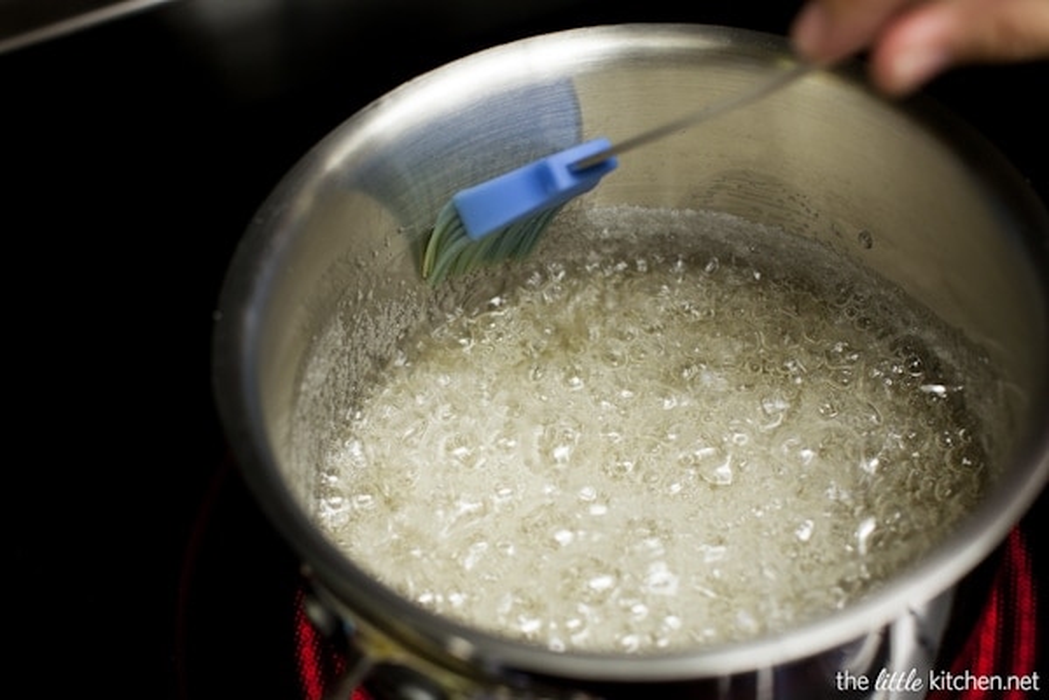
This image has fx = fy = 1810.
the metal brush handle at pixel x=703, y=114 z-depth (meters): 0.44
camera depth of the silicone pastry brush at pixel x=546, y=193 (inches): 18
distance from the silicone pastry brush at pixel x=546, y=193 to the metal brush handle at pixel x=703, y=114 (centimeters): 5
